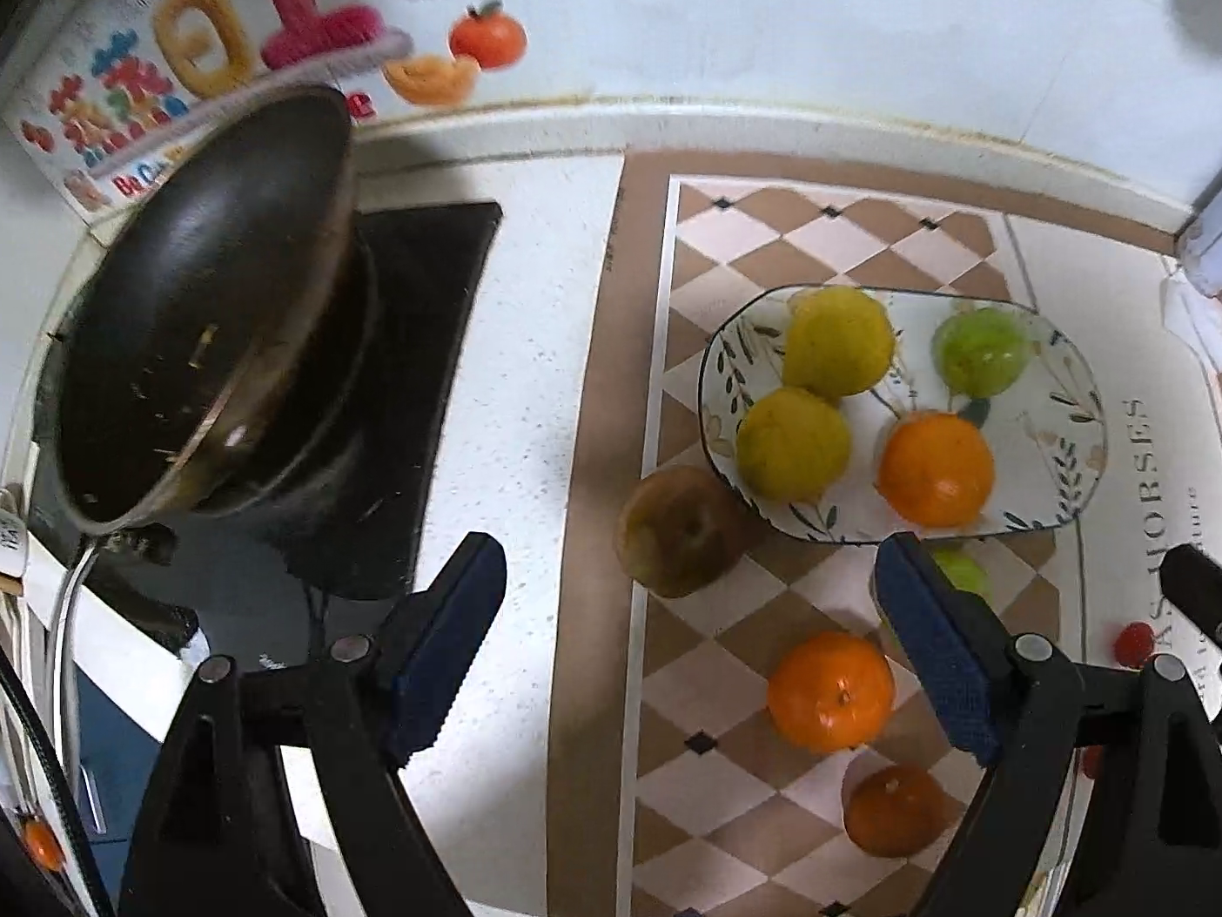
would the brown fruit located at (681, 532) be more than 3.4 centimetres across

yes

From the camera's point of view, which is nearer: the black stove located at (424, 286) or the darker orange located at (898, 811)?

The darker orange is the nearer one.

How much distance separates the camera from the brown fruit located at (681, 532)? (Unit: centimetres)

Looks like 23.2 centimetres.

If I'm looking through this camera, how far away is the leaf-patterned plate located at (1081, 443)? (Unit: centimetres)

Estimated at 28.2 centimetres.

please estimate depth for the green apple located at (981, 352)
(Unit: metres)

It's 0.272 metres away.

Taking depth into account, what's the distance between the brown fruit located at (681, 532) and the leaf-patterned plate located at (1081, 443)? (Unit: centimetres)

Looks like 26.9 centimetres.

